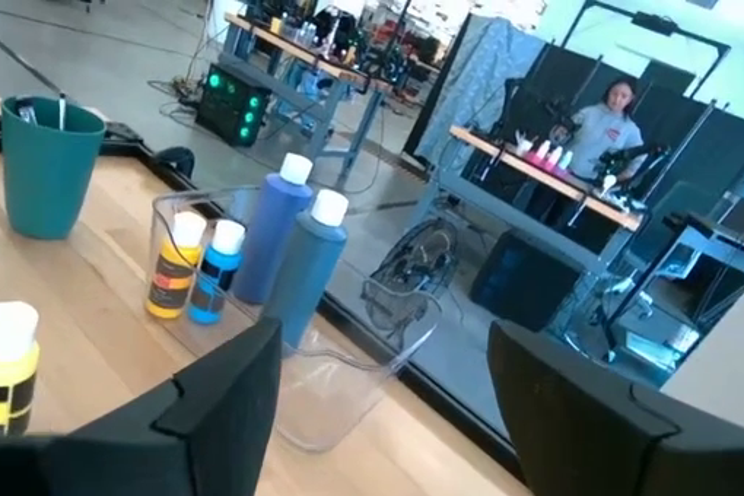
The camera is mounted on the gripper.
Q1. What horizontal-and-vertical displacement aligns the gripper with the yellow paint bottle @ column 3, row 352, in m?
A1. left by 0.192 m and down by 0.078 m

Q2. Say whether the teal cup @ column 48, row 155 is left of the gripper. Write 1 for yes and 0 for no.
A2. 1

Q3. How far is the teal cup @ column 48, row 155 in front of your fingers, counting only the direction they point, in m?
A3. roughly 0.336 m

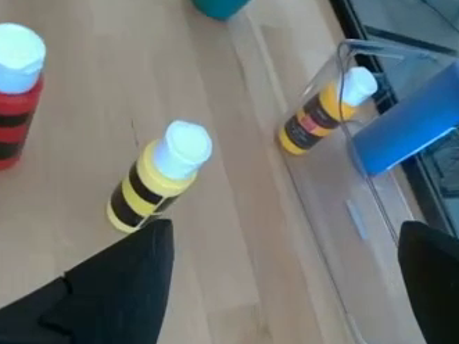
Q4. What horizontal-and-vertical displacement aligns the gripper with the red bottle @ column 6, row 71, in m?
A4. left by 0.124 m and up by 0.022 m

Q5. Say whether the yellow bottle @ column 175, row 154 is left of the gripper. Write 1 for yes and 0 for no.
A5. 1

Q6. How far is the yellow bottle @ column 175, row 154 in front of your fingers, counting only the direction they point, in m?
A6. roughly 0.127 m

